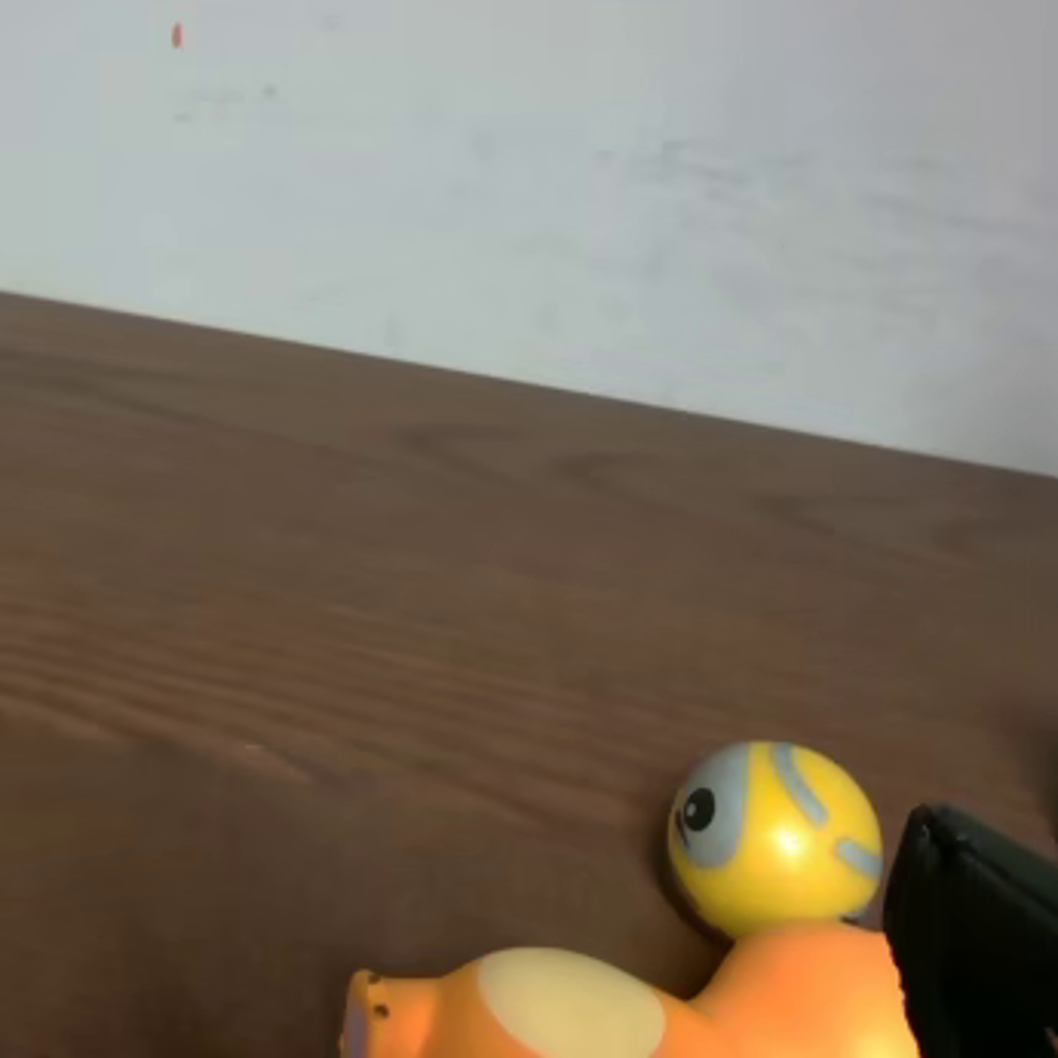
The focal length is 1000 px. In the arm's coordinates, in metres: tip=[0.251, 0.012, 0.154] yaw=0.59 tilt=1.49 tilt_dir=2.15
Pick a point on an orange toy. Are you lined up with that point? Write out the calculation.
Orange toy: at (798, 1001)
Spot straight below the gripper: below the image
Offset right in the image ≈ 0.103 m
Offset up in the image ≈ 0.064 m
Image right, in the arm's axes = (cos(yaw), sin(yaw)) = (cos(0.59), sin(0.59)) = (0.831, 0.556)
Image up, in the arm's axes = (-sin(yaw), cos(yaw)) = (-0.556, 0.831)
Move = offset right × image right + offset up × image up = 0.103 × (0.831, 0.556) + 0.064 × (-0.556, 0.831) = (0.050, 0.110) m
Target = tip + move = (0.251, 0.012) + (0.050, 0.110) = (0.301, 0.122) m
Distance to move = √(0.050² + 0.110²) = 0.121 m
Lined up (within 0.02 m)? 0.121 ≥ 0.02, so no
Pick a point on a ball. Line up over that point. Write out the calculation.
Ball: at (771, 826)
Spot straight below the gripper: below the image
Offset right in the image ≈ 0.117 m
Offset up in the image ≈ 0.119 m
Image right, in the arm's axes = (cos(yaw), sin(yaw)) = (cos(0.59), sin(0.59)) = (0.831, 0.556)
Image up, in the arm's axes = (-sin(yaw), cos(yaw)) = (-0.556, 0.831)
Move = offset right × image right + offset up × image up = 0.117 × (0.831, 0.556) + 0.119 × (-0.556, 0.831) = (0.031, 0.164) m
Target = tip + move = (0.251, 0.012) + (0.031, 0.164) = (0.282, 0.176) m
Distance to move = √(0.031² + 0.164²) = 0.167 m
Lined up before the move (within 0.02 m)? 0.167 ≥ 0.02, so no
